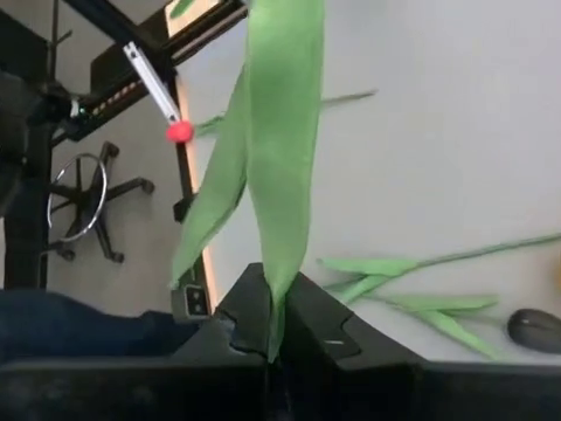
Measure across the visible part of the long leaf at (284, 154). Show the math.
Real size ≈ 1.4 cm
Edges: (249, 153), (313, 156)
Size in pixels = √((313 - 249)² + (156 - 153)²) = 64 px
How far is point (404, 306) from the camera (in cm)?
39.3
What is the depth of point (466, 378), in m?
0.035
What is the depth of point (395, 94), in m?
0.463
